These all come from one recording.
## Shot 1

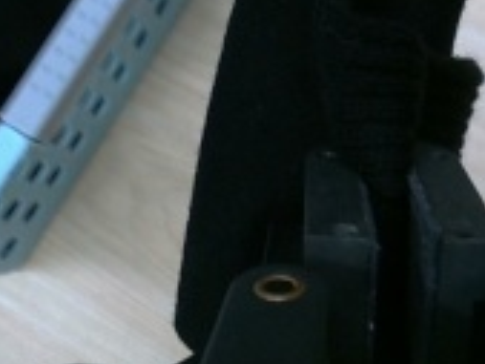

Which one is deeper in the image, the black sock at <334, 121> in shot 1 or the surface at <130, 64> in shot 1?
surface at <130, 64> in shot 1
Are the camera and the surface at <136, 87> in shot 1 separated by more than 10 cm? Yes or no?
Yes.
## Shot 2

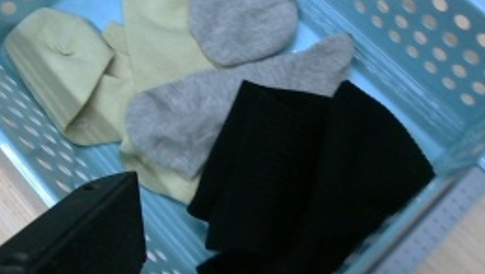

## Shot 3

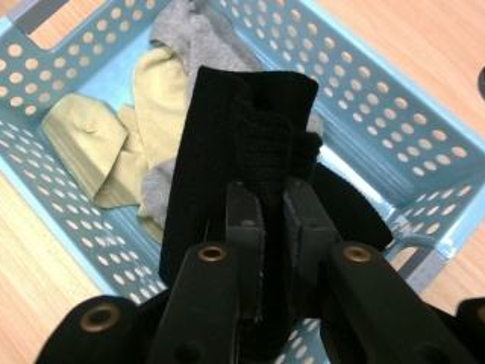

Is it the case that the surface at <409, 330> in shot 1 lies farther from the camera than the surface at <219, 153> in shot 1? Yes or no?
No.
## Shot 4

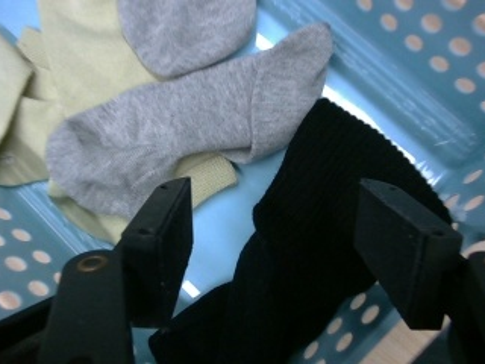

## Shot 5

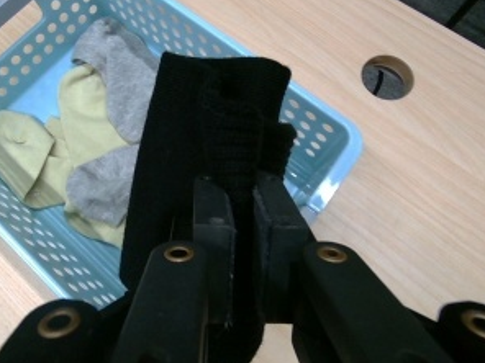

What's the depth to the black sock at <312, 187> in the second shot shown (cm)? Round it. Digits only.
20
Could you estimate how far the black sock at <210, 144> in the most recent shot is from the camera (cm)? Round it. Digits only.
10
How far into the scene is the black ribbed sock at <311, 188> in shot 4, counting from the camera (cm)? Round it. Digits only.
13
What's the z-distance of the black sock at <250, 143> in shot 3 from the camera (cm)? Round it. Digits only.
9
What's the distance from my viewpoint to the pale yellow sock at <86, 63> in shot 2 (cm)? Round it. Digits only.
28
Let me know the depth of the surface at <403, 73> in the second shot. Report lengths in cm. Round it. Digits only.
26
